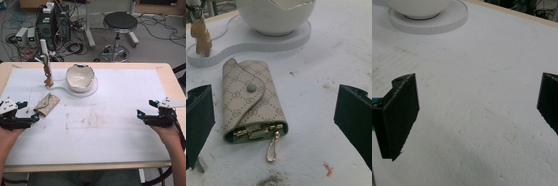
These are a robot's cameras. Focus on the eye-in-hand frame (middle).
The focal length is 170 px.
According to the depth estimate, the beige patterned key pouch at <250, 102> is 16.2 centimeters from the camera.
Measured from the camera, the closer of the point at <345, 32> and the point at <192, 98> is the point at <192, 98>.
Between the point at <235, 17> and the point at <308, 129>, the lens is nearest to the point at <308, 129>.
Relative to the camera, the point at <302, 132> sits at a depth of 17.9 centimeters.
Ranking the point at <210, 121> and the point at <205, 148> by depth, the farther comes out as the point at <205, 148>.
